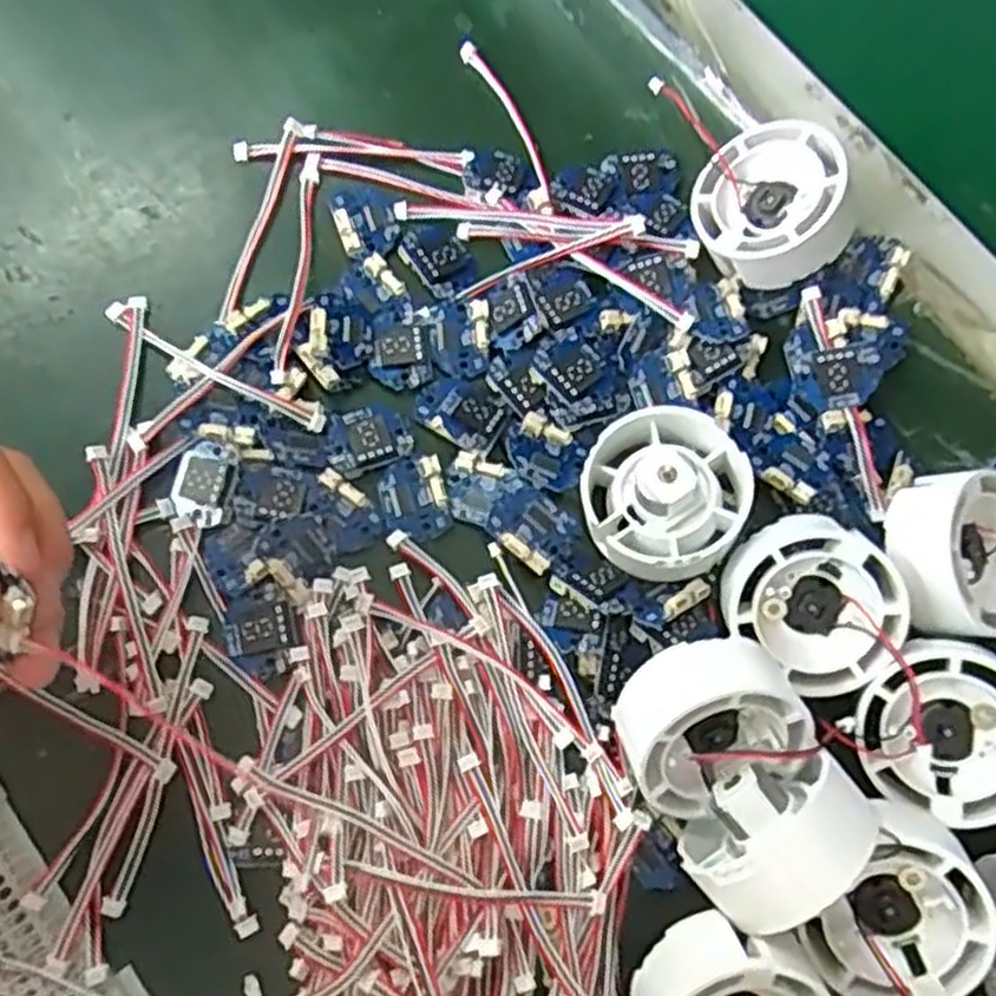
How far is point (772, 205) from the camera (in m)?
0.314
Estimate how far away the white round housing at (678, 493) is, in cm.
29.4
